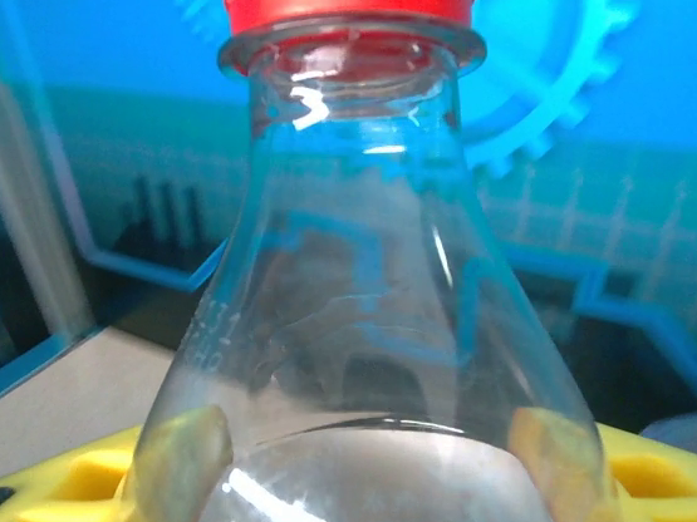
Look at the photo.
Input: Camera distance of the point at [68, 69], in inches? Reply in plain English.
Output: Measured from the camera, the point at [68, 69] is 24.0 in away.
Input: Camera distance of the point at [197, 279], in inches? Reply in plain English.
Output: Measured from the camera, the point at [197, 279] is 26.4 in away.
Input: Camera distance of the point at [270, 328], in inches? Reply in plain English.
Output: Measured from the camera, the point at [270, 328] is 2.6 in away.
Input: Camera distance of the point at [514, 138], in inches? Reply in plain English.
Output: Measured from the camera, the point at [514, 138] is 15.9 in away.
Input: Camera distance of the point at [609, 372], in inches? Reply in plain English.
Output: Measured from the camera, the point at [609, 372] is 17.9 in away.
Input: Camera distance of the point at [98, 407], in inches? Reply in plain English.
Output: Measured from the camera, the point at [98, 407] is 27.0 in away.
